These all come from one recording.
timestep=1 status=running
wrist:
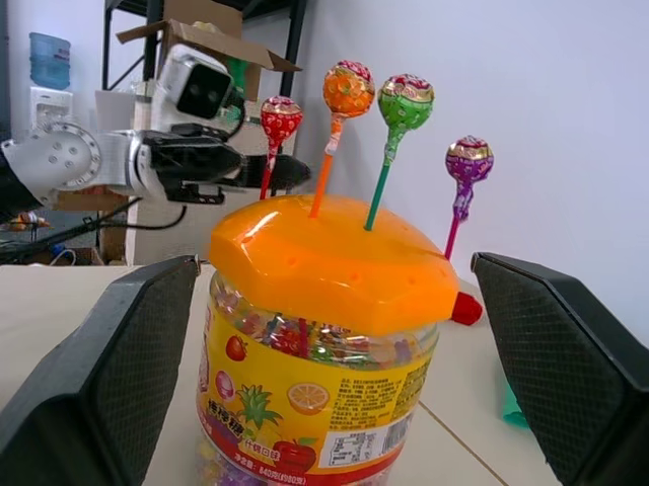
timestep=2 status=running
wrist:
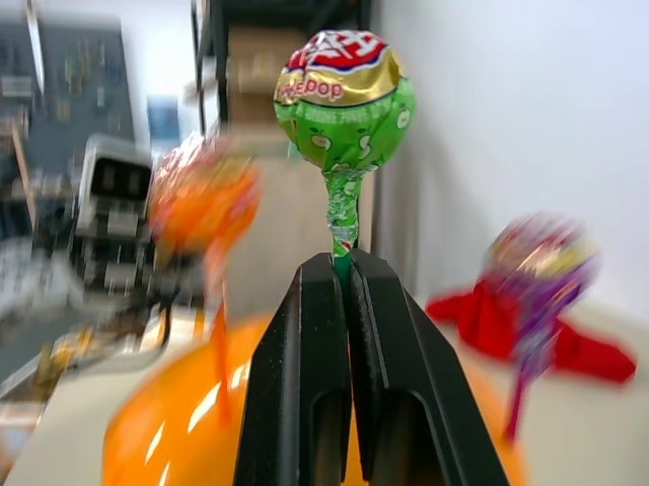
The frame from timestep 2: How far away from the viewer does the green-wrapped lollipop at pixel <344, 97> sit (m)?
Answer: roughly 0.092 meters
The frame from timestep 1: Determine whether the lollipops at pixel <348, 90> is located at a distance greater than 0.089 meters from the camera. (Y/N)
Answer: Y
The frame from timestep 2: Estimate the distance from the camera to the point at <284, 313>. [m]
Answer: roughly 0.072 meters
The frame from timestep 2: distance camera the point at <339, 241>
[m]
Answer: roughly 0.094 meters
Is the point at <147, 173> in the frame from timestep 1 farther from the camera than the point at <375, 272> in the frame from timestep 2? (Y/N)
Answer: Y
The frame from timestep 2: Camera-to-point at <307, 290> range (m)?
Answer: roughly 0.075 meters
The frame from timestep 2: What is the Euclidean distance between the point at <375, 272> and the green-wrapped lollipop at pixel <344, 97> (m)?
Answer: roughly 0.042 meters
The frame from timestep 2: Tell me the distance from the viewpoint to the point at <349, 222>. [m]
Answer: roughly 0.097 meters
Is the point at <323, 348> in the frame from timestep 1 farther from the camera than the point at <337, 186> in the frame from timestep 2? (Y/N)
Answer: Y
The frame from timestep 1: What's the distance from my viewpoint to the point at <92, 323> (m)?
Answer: roughly 0.066 meters
